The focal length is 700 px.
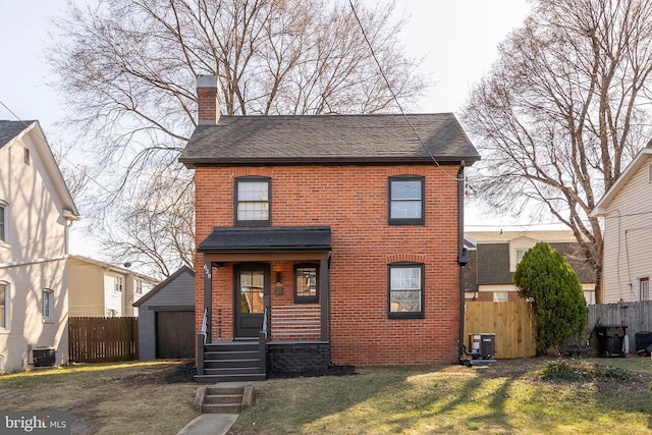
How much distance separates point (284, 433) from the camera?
10922mm

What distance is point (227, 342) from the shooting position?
1708 cm

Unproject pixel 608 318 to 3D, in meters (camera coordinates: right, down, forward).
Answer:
(8.02, 2.86, 19.95)

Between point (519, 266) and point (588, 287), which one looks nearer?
point (519, 266)

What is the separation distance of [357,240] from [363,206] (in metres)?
0.89

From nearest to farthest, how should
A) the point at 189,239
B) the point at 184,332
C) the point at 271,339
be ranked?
the point at 271,339
the point at 184,332
the point at 189,239

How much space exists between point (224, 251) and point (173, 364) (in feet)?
16.9

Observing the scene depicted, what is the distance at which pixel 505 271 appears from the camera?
36500 millimetres

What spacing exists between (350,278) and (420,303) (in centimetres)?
186

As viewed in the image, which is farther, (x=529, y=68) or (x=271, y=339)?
(x=529, y=68)

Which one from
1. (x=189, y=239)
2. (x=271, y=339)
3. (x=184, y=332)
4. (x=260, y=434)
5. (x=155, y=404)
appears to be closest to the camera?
(x=260, y=434)

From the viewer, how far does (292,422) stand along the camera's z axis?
453 inches

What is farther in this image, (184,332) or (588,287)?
(588,287)

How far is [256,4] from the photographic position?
27188 mm

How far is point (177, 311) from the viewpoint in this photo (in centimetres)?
2461

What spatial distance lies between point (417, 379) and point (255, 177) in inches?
267

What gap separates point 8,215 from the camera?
65.0 feet

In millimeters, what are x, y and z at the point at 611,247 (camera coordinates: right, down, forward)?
(10267, 1061, 25281)

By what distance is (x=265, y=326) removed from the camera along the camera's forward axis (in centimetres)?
1623

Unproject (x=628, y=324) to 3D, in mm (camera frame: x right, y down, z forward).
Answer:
(8445, 2991, 19672)

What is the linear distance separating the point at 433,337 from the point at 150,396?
7224 millimetres

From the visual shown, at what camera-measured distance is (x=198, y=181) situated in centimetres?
1786

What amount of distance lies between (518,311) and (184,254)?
1697cm
